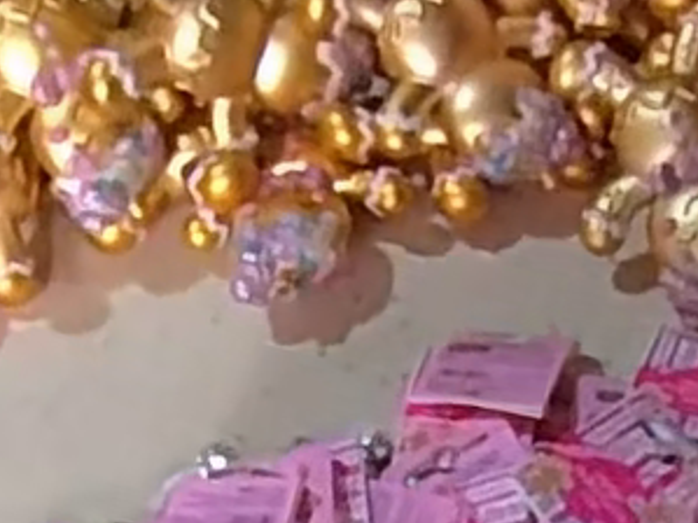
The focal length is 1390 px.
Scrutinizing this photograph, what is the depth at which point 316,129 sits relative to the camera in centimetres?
56.4

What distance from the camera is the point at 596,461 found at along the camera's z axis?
1.425 ft

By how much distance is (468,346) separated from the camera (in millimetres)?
496

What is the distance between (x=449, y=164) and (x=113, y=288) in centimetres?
14.4

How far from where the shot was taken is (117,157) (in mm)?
545

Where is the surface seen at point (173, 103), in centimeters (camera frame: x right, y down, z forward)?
(-6.9, -6.3, 57.0)

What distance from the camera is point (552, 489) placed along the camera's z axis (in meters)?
0.425

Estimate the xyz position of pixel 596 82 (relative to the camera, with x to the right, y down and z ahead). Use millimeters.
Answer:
(94, -68, 526)

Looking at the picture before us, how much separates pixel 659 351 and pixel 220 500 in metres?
0.162

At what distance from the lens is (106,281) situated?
0.574 metres

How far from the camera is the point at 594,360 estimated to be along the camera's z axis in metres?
0.505

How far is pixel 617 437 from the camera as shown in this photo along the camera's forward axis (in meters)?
0.442

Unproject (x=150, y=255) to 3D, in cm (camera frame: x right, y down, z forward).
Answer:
(-7.9, -0.2, 57.5)

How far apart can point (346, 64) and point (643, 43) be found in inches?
4.77

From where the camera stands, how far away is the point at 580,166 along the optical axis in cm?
56.9
